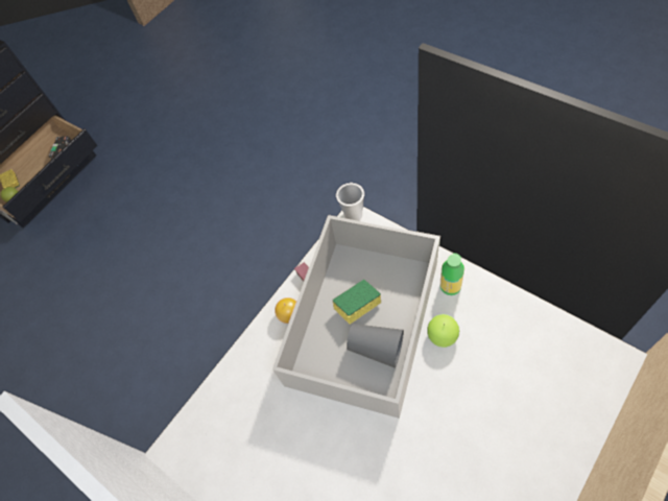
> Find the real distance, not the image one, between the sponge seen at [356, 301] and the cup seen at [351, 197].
~29 cm
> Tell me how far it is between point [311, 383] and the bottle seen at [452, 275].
~38 cm
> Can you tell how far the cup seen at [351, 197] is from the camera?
~139 cm
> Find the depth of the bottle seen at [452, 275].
~120 cm
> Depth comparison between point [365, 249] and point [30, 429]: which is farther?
Point [365, 249]
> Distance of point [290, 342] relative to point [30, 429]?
~53 cm
